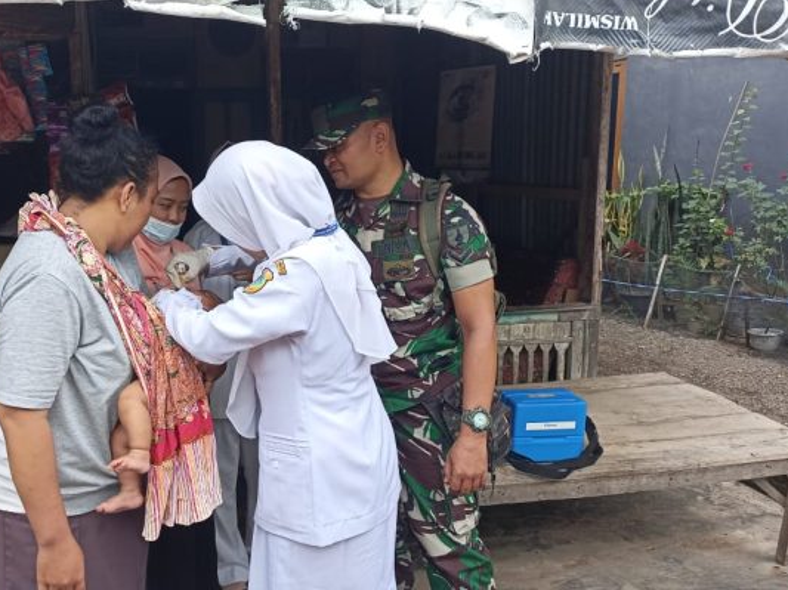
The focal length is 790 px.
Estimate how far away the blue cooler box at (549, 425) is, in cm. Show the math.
Edge pixels: (510, 424), (586, 424)
Actual span ≈ 29.5 cm
Span in the image = 586 - 510 = 76 px
Depth = focal length * actual span / span in the image = 790 * 29.5 / 76 = 306.6 cm
